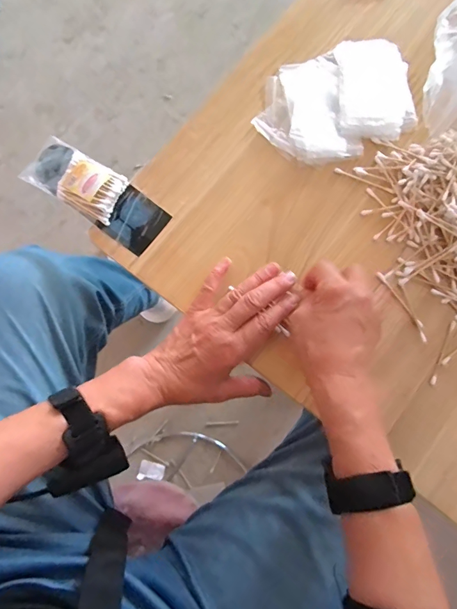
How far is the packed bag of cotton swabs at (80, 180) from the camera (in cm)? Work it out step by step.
Edges: (20, 173), (109, 224)
Physical size ≈ 11.9 cm
Size in pixels = √((109 - 20)² + (224 - 173)²) = 103 px
Focal length ≈ 400 px
Depth = focal length · physical size / size in pixels = 400 · 11.9 / 103 = 46.2 cm
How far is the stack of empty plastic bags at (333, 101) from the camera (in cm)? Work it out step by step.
Edges: (253, 126), (407, 63)
Physical size ≈ 19.5 cm
Size in pixels = √((407 - 253)² + (126 - 63)²) = 166 px
Depth = focal length · physical size / size in pixels = 400 · 19.5 / 166 = 47.0 cm
